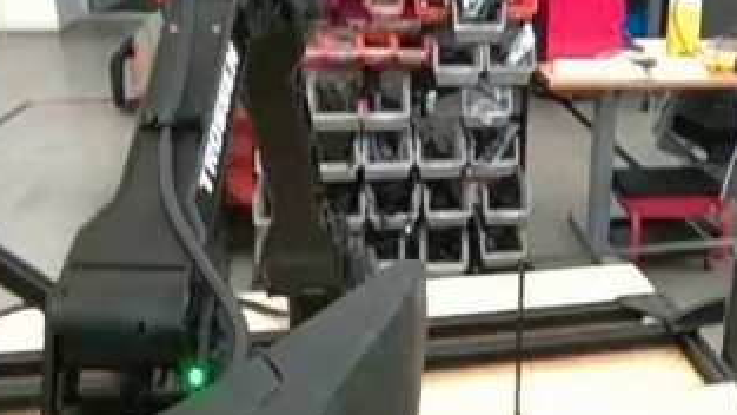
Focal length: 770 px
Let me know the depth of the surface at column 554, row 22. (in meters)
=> It's 2.43m away.
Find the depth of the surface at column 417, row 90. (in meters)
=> The depth is 2.42m.
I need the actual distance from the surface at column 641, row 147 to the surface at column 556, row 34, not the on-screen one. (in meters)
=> roughly 1.33m
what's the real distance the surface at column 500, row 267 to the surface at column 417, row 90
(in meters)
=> Around 0.69m, point to point.
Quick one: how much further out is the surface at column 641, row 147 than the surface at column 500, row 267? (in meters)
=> Something like 0.91m.
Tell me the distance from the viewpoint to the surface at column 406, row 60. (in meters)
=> 2.30m.
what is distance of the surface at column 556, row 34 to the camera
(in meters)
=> Depth: 2.44m.
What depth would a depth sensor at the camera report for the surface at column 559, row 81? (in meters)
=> I'd say 2.32m.
